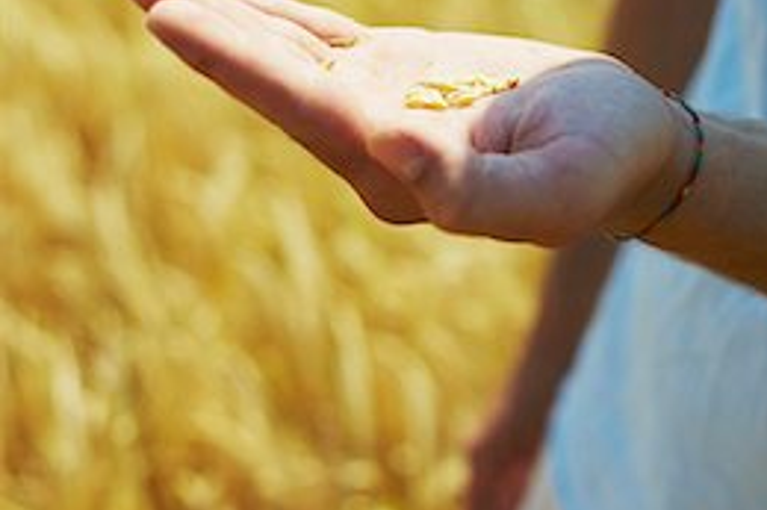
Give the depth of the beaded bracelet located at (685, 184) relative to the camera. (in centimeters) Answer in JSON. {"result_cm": 95.5}
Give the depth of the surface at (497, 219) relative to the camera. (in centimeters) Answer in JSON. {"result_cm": 86.4}
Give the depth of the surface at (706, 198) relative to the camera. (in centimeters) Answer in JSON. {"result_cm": 96.2}
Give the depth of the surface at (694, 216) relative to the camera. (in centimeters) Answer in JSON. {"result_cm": 96.4}
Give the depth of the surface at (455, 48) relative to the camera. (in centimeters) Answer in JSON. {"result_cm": 99.0}
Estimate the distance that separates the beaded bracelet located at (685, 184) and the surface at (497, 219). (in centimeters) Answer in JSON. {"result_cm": 11.2}
